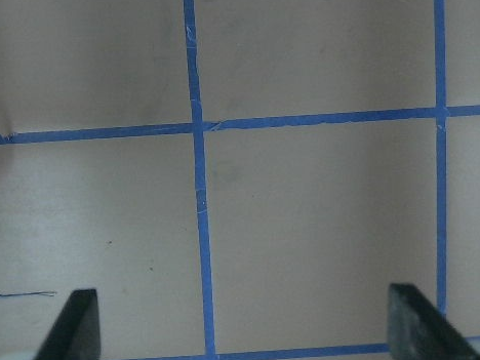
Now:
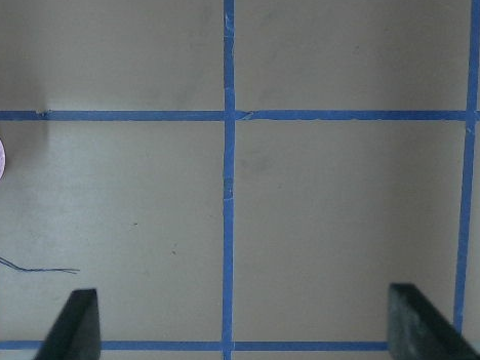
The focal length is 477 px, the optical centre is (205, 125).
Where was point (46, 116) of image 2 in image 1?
[12, 139]
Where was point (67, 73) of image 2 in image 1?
[30, 94]
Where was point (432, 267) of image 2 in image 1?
[412, 266]
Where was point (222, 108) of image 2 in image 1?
[189, 120]
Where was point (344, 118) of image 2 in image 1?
[313, 122]
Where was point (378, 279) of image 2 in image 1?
[361, 282]
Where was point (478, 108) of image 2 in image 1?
[447, 104]
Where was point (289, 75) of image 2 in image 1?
[255, 83]
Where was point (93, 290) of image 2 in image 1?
on the gripper
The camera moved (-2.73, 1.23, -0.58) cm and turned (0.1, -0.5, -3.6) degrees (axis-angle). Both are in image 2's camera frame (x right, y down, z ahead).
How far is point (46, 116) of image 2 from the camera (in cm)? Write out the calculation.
In image 1: (12, 139)
Lens distortion: small
With the camera's turn undone = (12, 139) rotated by (-0.1, 0.5, 3.6) degrees = (16, 128)
Shift in x = 16 - 46 = -30 px
Pixels from centre = 16 - 205 = -189 px
Depth = (focal length × move right - pixels from centre × move ahead) / shift = (477 × (-2.73) - (-189) × (-0.58)) / (-30) = (-1302.21 - 109.62) / (-30) = -1411.83 / (-30) = 47.1 cm
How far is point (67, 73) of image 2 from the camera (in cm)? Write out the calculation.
In image 1: (30, 94)
Lens distortion: small
With the camera's turn undone = (30, 94) rotated by (-0.1, 0.5, 3.6) degrees = (37, 84)
Shift in x = 37 - 67 = -30 px
Pixels from centre = 37 - 205 = -168 px
Depth = (focal length × move right - pixels from centre × move ahead) / shift = (477 × (-2.73) - (-168) × (-0.58)) / (-30) = (-1302.21 - 97.44) / (-30) = -1399.65 / (-30) = 46.7 cm
